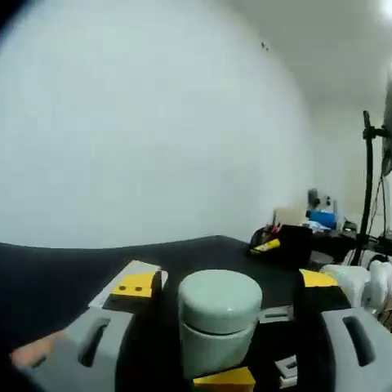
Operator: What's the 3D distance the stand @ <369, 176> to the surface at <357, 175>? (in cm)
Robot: 153.9
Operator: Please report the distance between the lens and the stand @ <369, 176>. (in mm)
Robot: 470
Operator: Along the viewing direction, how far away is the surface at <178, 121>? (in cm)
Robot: 67.5
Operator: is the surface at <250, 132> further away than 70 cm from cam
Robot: Yes
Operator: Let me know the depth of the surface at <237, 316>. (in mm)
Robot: 84
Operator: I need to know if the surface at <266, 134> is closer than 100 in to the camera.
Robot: Yes
